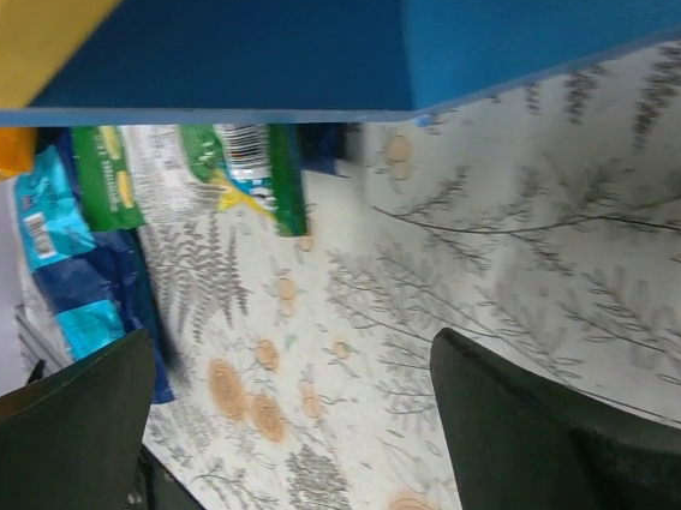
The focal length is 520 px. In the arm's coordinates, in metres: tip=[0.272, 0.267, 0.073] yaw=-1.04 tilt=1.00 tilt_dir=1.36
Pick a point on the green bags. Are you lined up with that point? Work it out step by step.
Green bags: pixel (249, 163)
Going straight down, the gripper lands at: (433, 293)
Gap right in the picture: about -0.039 m
Gap up in the picture: about 0.047 m
Picture right, in the arm's axes = (cos(yaw), sin(yaw)) = (cos(-1.04), sin(-1.04)) = (0.506, -0.862)
Picture up, in the arm's axes = (-sin(yaw), cos(yaw)) = (0.862, 0.506)
Move = gap right * picture right + gap up * picture up = -0.039 * (0.506, -0.862) + 0.047 * (0.862, 0.506) = (0.021, 0.057) m
Target = tip + move = (0.272, 0.267) + (0.021, 0.057) = (0.293, 0.324) m
Distance to move = sqrt(0.021^2 + 0.057^2) = 0.061 m
Lined up (within 0.02 m)? 0.061 >= 0.02, so no
